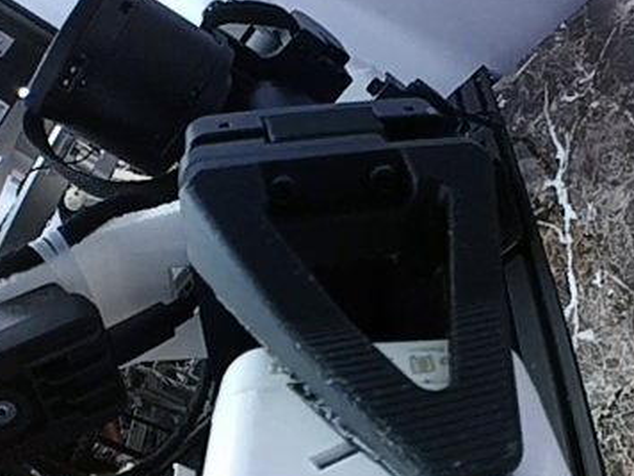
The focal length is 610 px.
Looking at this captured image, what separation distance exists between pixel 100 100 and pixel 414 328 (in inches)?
4.80

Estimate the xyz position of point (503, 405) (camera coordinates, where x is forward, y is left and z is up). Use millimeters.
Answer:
(89, -29, -26)

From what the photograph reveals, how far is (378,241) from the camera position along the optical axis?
129 millimetres

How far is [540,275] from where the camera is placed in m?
0.43

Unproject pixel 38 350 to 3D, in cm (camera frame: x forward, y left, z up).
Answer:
(13.9, 6.9, -2.7)

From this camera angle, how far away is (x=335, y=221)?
0.13 metres

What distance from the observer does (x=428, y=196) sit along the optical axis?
12.6 centimetres

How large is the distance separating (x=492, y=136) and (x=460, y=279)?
501 millimetres

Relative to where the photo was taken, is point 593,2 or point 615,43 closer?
point 615,43

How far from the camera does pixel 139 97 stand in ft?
0.62

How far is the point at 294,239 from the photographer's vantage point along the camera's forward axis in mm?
126

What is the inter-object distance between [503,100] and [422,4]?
145mm

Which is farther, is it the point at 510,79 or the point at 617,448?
the point at 510,79

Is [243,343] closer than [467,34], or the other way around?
[243,343]

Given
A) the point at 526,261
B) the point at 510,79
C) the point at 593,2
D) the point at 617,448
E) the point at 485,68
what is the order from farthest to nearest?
the point at 485,68, the point at 510,79, the point at 593,2, the point at 526,261, the point at 617,448

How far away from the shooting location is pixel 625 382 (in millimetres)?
314

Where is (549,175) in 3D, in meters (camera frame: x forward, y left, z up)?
(0.480, -0.192, 0.053)

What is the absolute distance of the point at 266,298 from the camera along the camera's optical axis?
102mm

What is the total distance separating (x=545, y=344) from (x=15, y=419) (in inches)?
13.36

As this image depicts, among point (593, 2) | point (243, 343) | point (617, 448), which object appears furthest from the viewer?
point (593, 2)

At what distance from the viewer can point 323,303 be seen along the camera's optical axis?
0.10 meters

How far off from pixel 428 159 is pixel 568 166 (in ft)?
1.25

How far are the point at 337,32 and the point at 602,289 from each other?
1.479ft
